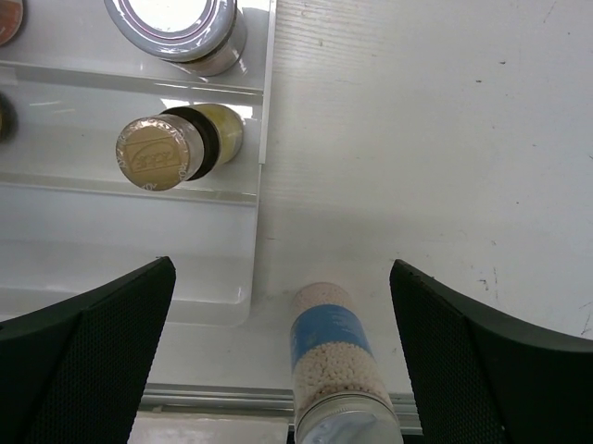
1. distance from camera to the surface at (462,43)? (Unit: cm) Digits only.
27.4
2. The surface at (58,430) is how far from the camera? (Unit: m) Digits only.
0.080
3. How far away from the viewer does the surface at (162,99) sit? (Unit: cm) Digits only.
27.1
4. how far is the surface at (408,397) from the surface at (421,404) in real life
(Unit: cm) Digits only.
29.2
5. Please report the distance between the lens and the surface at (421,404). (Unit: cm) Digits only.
11.3
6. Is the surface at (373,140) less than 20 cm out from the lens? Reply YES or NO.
NO.
